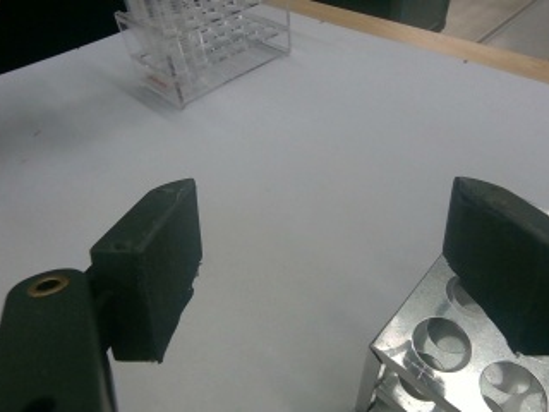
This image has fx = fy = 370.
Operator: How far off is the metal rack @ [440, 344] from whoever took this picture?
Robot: The camera is 0.120 meters from the metal rack @ [440, 344].
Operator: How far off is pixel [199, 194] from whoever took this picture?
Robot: The camera is 0.284 meters from pixel [199, 194].
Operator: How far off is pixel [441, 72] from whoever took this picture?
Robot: The camera is 0.384 meters from pixel [441, 72].
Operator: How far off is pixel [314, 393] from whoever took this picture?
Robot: The camera is 0.181 meters from pixel [314, 393].
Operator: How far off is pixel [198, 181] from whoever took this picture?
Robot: The camera is 0.295 meters from pixel [198, 181].
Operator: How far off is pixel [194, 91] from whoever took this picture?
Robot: The camera is 0.378 meters from pixel [194, 91].
